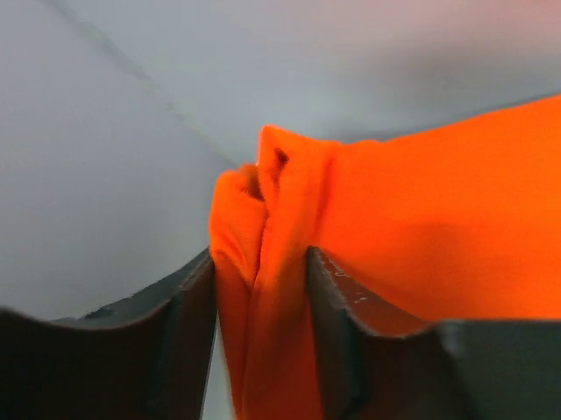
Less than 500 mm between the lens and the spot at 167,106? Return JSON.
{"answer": true}

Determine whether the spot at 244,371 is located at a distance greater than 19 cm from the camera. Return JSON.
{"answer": false}

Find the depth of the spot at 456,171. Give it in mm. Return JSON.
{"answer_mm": 141}

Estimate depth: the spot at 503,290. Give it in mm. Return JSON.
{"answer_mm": 126}

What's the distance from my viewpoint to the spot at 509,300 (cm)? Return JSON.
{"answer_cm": 12.4}

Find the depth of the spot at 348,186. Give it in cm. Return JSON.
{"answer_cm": 14.7}

